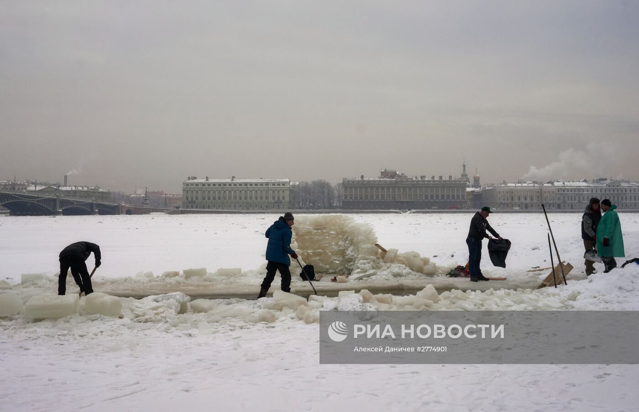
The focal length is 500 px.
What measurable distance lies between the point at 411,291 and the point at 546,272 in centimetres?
305

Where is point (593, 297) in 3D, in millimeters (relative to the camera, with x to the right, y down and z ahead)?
(4046, 1354, 7426)

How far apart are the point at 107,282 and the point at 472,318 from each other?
7.34m

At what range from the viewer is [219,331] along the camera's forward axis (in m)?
6.41

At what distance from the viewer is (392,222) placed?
144 feet

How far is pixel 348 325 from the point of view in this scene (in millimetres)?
6582

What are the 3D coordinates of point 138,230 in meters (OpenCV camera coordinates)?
(-12.21, 1.63, 33.84)

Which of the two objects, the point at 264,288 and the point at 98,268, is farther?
the point at 98,268

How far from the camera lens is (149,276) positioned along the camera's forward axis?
428 inches

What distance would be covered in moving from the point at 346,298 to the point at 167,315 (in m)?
2.53

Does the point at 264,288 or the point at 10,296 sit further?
the point at 264,288

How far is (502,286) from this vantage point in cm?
923

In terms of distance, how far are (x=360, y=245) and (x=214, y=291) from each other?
12.9 feet

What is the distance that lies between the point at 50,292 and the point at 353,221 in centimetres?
702

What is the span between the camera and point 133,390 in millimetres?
4402

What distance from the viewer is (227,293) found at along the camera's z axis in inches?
358

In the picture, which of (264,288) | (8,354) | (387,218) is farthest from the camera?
(387,218)

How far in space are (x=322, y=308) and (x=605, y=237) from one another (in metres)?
5.15

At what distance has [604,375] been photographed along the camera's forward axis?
4559mm

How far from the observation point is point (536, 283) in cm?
945

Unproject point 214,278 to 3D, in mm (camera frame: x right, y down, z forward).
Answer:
(-2233, 1541, 10680)

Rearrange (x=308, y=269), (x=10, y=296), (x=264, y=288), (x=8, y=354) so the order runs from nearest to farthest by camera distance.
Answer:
1. (x=8, y=354)
2. (x=10, y=296)
3. (x=264, y=288)
4. (x=308, y=269)

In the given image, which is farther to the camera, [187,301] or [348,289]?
[348,289]
